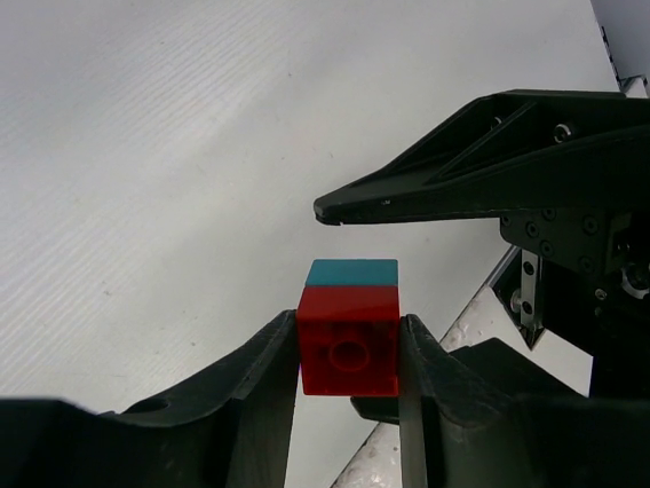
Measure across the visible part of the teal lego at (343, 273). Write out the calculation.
Real span ≈ 3.1 cm
Edges: (309, 273), (397, 273)
Apparent span = 397 − 309 = 88 px
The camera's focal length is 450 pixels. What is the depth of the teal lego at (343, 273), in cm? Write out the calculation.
Depth = focal length × real span / apparent span = 450 × 3.1 / 88 = 15.9 cm
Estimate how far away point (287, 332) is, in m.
0.12
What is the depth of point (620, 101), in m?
0.12
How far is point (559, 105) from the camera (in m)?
0.14
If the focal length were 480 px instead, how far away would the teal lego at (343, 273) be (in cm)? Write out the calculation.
Depth = focal length × real span / apparent span = 480 × 3.1 / 88 = 16.9 cm
